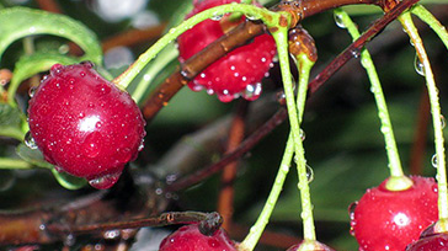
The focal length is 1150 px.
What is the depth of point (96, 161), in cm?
19.1
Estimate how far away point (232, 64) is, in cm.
22.7
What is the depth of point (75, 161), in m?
0.19
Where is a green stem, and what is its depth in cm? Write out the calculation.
Position in the image: (297, 140)
Opposite edges: (280, 27), (312, 249)
Size in the image = sqrt((312 - 280)^2 + (249 - 27)^2) = 224 px
Physical size ≈ 3.9 cm
Depth = focal length * physical size / size in the image = 1150 * 3.9 / 224 = 20.0 cm
